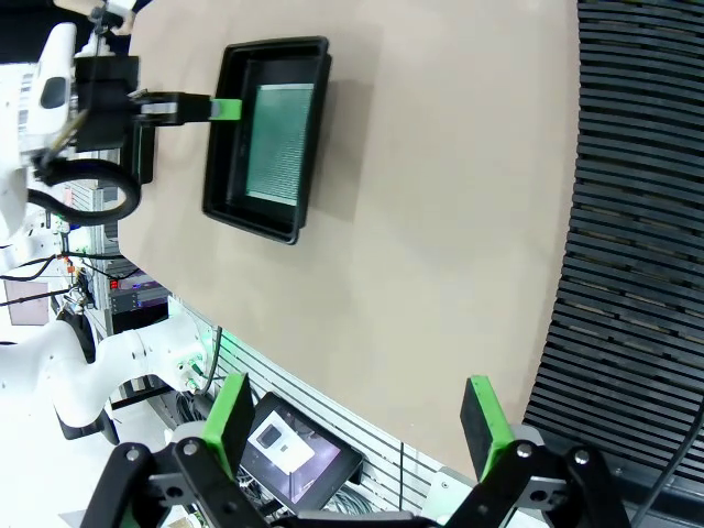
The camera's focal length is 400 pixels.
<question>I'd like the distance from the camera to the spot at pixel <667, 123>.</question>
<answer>170 mm</answer>
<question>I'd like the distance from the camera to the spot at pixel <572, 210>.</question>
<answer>224 mm</answer>
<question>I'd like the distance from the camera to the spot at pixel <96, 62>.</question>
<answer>251 mm</answer>
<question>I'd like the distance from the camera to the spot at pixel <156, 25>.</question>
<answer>606 mm</answer>
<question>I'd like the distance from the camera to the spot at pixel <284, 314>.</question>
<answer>458 mm</answer>
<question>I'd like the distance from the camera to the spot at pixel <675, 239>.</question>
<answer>180 mm</answer>
